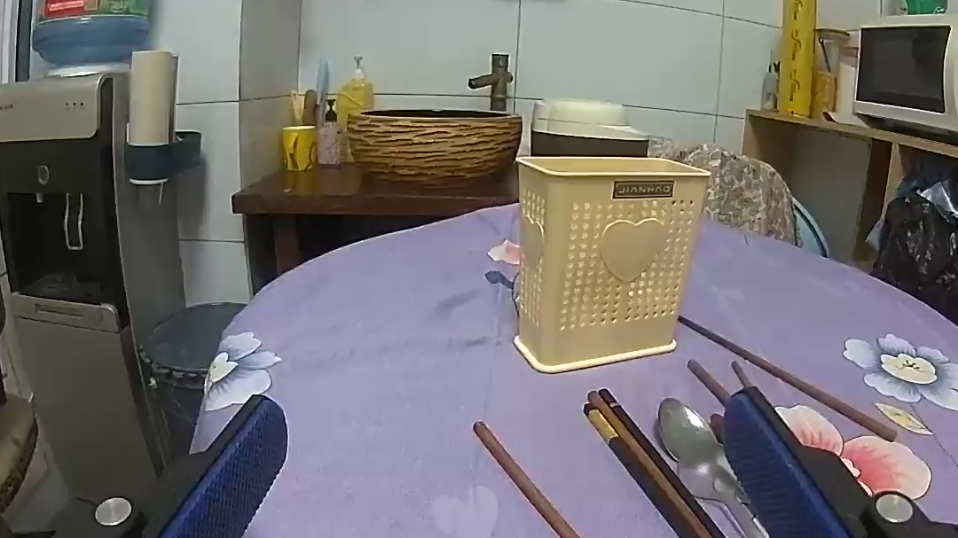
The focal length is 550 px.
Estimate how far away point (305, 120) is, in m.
1.327
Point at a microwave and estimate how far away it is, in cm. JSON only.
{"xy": [930, 68], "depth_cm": 82.4}
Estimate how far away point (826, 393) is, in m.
0.369
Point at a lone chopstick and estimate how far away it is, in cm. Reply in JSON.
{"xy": [786, 376], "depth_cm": 39.3}
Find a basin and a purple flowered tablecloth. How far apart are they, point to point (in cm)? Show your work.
Basin: at (433, 144), depth ≈ 101.5 cm
Purple flowered tablecloth: at (397, 321), depth ≈ 47.3 cm
Gap in the image plane ≈ 25.8 cm
Depth gap = 101.5 − 47.3 = 54.2 cm
Total distance = √(gap in the image plane² + depth gap²) = √(25.8² + 54.2²) = 60.0 cm
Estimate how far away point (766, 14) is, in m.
1.400
